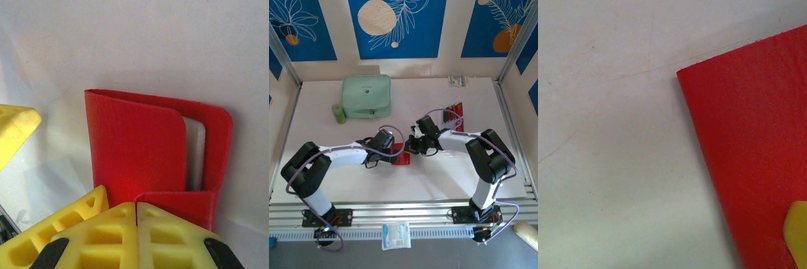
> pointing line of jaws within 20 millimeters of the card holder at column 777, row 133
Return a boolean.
false
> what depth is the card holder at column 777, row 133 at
Roughly 94 millimeters.
